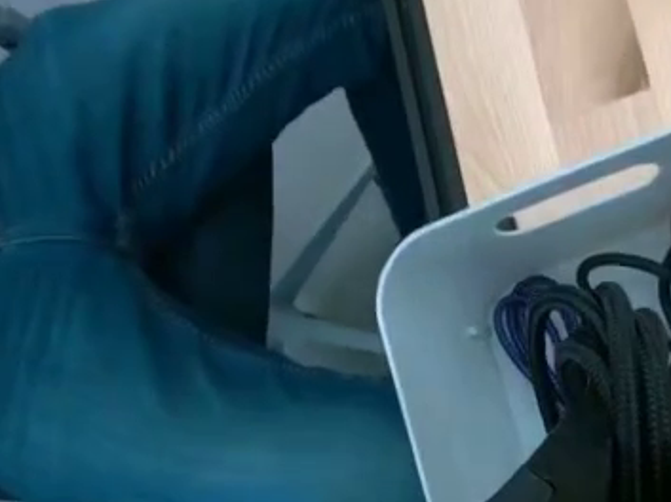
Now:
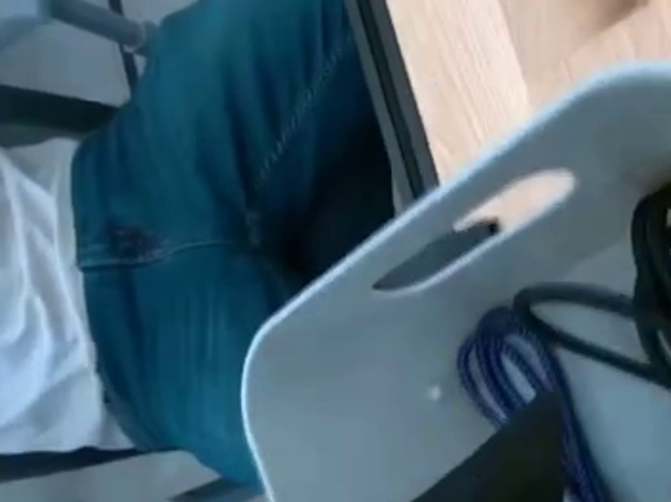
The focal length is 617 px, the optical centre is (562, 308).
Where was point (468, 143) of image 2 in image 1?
[495, 160]
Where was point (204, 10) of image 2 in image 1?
[111, 9]
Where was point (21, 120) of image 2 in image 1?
out of view
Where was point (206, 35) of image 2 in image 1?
[110, 32]
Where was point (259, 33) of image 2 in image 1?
[174, 45]
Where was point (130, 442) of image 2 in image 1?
out of view
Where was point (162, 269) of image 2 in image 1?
[0, 258]
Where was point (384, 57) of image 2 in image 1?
[422, 87]
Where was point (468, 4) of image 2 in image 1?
[507, 63]
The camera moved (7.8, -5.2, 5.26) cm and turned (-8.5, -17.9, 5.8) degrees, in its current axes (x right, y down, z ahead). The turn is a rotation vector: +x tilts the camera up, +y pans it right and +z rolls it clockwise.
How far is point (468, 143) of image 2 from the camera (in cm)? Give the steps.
Match in image 1: (495, 160)
Lens distortion: small
With the camera's turn undone = (495, 160) rotated by (8.5, 17.9, -5.8) degrees = (671, 54)
Shift in x = 671 − 468 = 203 px
Pixels from centre = 671 − 562 = 109 px
Depth = (focal length × move right − pixels from centre × move ahead) / shift = (617 × 7.8 − 109 × 5.26) / 203 = (4812.6 − 573.34) / 203 = 4239.26 / 203 = 20.9 cm
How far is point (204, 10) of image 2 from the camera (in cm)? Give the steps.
Match in image 1: (111, 9)
Lens distortion: small
With the camera's turn undone = (111, 9) rotated by (8.5, 17.9, -5.8) degrees = (310, -16)
Shift in x = 310 − 204 = 106 px
Pixels from centre = 310 − 562 = -252 px
Depth = (focal length × move right − pixels from centre × move ahead) / shift = (617 × 7.8 − (-252) × 5.26) / 106 = (4812.6 − (-1325.52)) / 106 = 6138.12 / 106 = 57.9 cm
